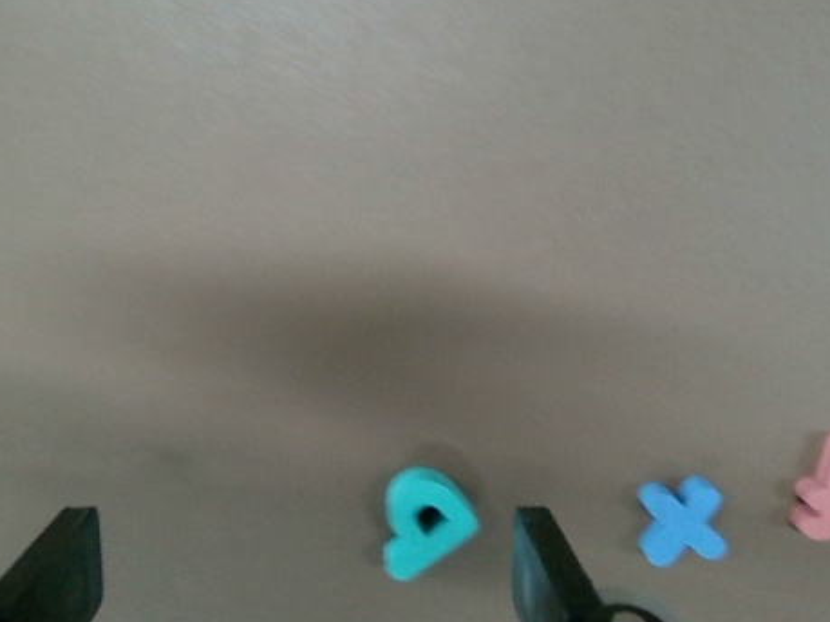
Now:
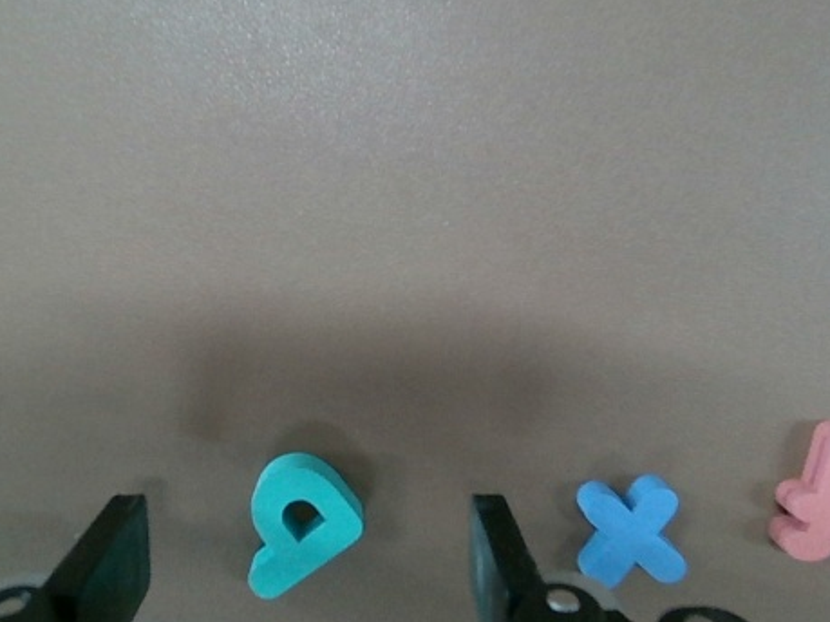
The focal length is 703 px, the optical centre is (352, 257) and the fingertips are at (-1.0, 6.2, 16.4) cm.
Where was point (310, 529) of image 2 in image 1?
[436, 526]
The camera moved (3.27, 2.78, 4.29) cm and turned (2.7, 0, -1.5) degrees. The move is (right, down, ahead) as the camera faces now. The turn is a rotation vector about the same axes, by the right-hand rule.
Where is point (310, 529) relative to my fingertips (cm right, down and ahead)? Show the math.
Match in image 1: (436, 526)
Lens distortion: small
Without the rotation = (436, 526) rotated by (-2.7, 0, 1.5) degrees = (430, 567)
Parallax in x = 430 - 310 = 120 px
Pixels from centre = 430 - 352 = 78 px
Depth = (focal length * move right - pixels from centre * move ahead) / parallax = (703 * 3.27 - 78 * 4.29) / 120 = (2298.81 - 334.62) / 120 = 1964.19 / 120 = 16.4 cm
Right of the camera = (x - centre x) * depth / focal length = (310 - 352) * 16.4 / 703 = -1.0 cm
Down from the camera = (y - centre y) * depth / focal length = (529 - 257) * 16.4 / 703 = 6.3 cm
Offset = (right, down, depth) - fingertips = (-1.0, 6.3, 16.4) - (-1.0, 6.2, 16.4) = (0.0, 0.1, 0.0) cm
Is that point where the fingertips would close? yes
